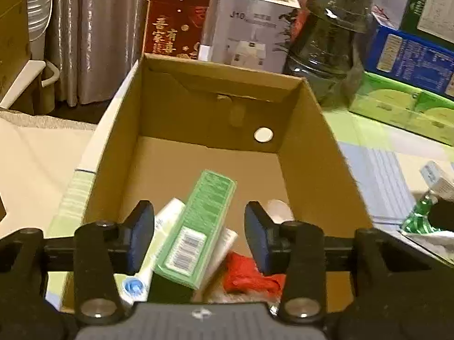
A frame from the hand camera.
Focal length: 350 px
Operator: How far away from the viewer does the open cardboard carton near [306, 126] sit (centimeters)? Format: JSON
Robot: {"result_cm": 40.6}
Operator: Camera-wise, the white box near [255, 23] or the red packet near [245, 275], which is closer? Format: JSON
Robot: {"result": "red packet"}
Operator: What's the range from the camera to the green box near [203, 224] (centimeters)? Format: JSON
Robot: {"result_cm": 24.2}
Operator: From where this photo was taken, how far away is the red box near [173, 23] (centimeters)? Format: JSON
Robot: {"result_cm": 57.0}
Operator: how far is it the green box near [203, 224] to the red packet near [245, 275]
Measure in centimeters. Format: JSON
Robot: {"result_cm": 10.9}
